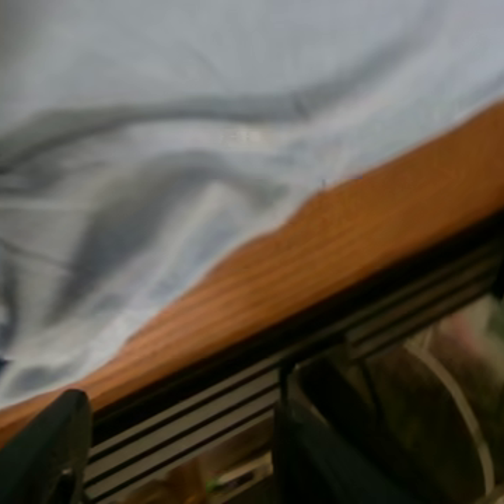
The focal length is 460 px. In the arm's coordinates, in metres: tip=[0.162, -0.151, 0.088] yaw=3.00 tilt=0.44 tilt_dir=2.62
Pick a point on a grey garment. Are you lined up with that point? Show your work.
Grey garment: at (13, 156)
Spot straight below the gripper: (76, 197)
Offset right in the image ≈ -0.019 m
Offset up in the image ≈ 0.020 m
Image right, in the arm's axes = (cos(yaw), sin(yaw)) = (cos(3.00), sin(3.00)) = (-0.990, 0.141)
Image up, in the arm's axes = (-sin(yaw), cos(yaw)) = (-0.141, -0.990)
Move = offset right × image right + offset up × image up = -0.019 × (-0.990, 0.141) + 0.020 × (-0.141, -0.990) = (0.016, -0.022) m
New position = tip + move = (0.162, -0.151) + (0.016, -0.022) = (0.178, -0.173) m
Length of the move = √(0.016² + (-0.022)²) = 0.027 m
Lined up (within 0.02 m)? 0.027 ≥ 0.02, so no
